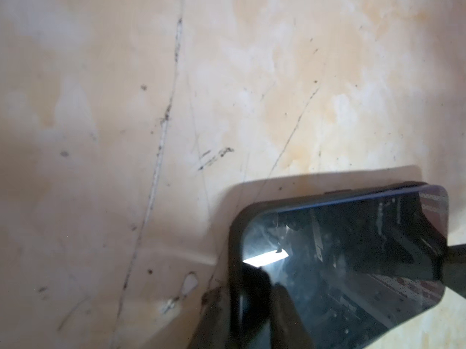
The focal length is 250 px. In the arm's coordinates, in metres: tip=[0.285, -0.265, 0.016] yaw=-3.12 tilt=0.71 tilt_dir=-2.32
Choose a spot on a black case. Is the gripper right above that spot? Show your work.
Black case: at (236, 233)
Spot straight below the gripper: (247, 304)
Gap right in the picture ≈ -0.004 m
Gap up in the picture ≈ 0.025 m
Picture right, in the arm's axes = (cos(yaw), sin(yaw)) = (cos(-3.12), sin(-3.12)) = (-1.000, -0.022)
Picture up, in the arm's axes = (-sin(yaw), cos(yaw)) = (0.022, -1.000)
Move = gap right × picture right + gap up × picture up = -0.004 × (-1.000, -0.022) + 0.025 × (0.022, -1.000) = (0.005, -0.025) m
Target = tip + move = (0.285, -0.265) + (0.005, -0.025) = (0.290, -0.290) m
Distance to move = √(0.005² + (-0.025)²) = 0.025 m
Lined up (within 0.02 m)? 0.025 ≥ 0.02, so no
